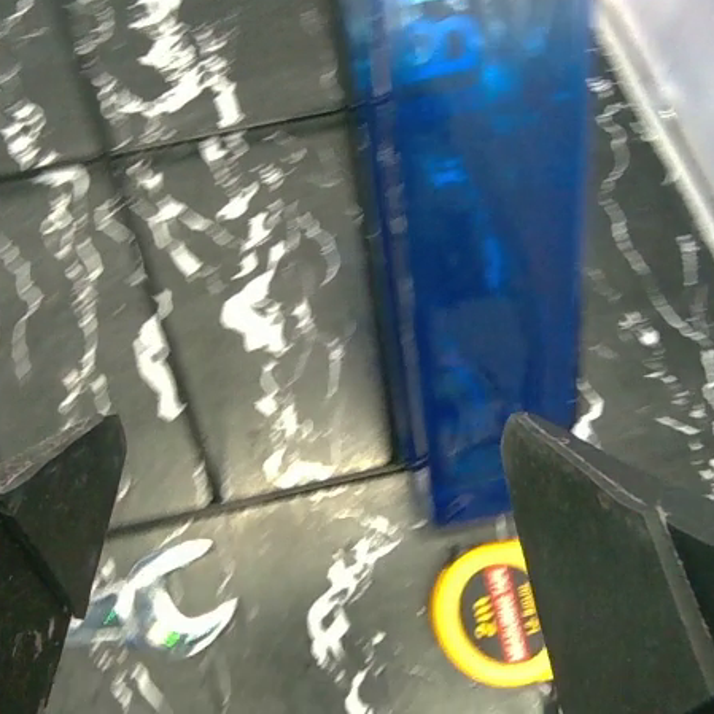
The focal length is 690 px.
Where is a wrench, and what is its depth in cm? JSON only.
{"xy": [134, 617], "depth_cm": 30.2}
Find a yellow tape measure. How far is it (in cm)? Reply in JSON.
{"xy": [485, 619], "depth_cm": 28.4}
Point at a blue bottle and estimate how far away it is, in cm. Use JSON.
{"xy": [466, 21], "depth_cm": 18.0}
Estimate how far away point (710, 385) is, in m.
0.33
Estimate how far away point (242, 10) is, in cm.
40.3
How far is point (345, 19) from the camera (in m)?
0.40
